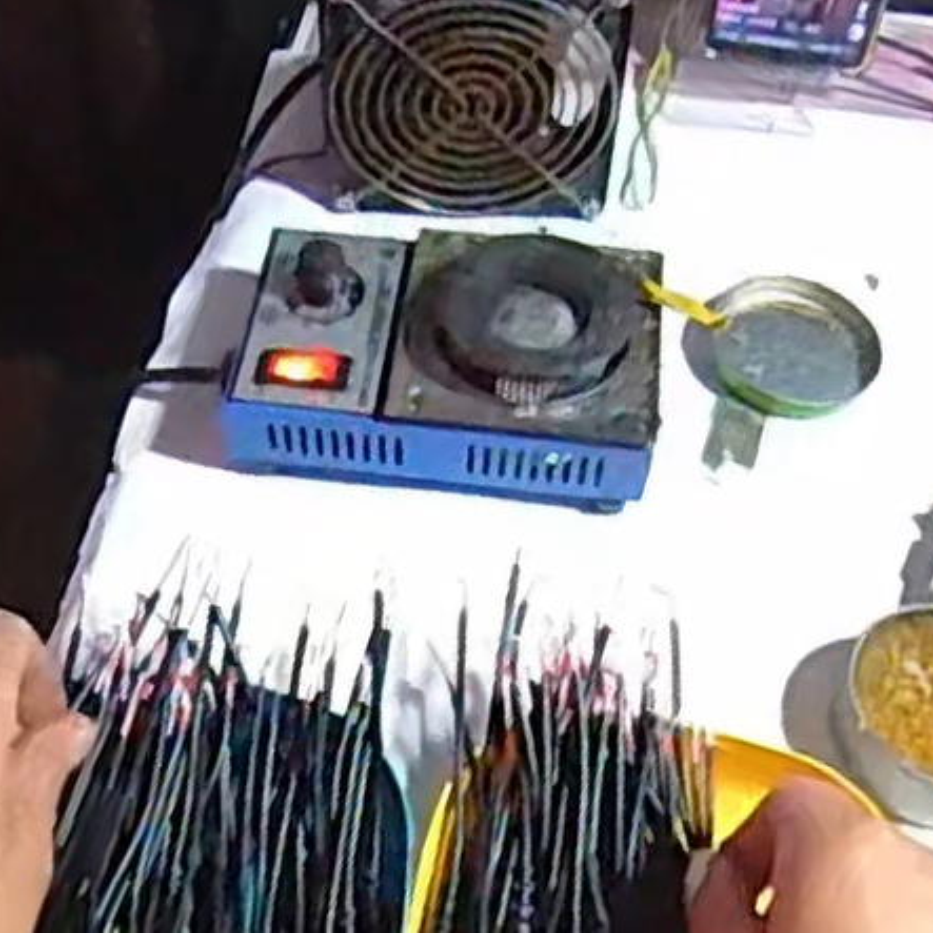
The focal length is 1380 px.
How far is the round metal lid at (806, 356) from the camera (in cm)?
55.1
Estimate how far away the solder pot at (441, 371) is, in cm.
50.6
